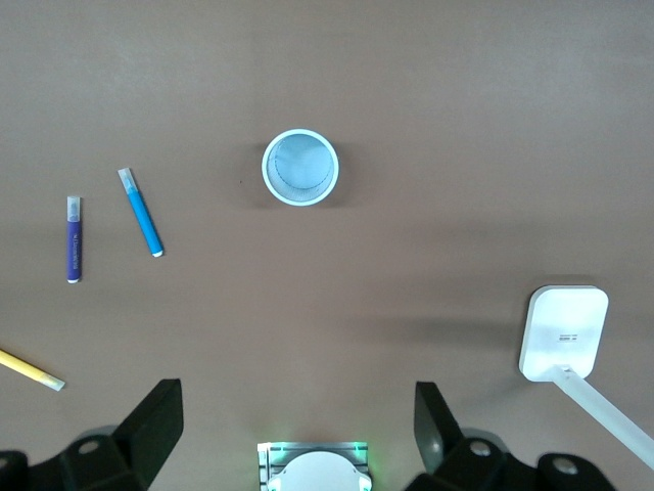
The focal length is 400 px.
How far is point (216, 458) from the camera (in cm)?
70.3
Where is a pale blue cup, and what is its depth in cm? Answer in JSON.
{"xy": [301, 167], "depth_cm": 55.6}
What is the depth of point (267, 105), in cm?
53.6
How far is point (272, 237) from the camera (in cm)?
58.9
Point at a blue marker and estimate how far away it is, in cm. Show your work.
Location: (141, 212)
Opposite edges: (123, 169), (159, 256)
Apparent size = √((159 - 123)² + (256 - 169)²) = 94 px
Actual size ≈ 13.2 cm
Distance = focal length × actual size / apparent size = 400 × 13.2 / 94 = 56.2 cm
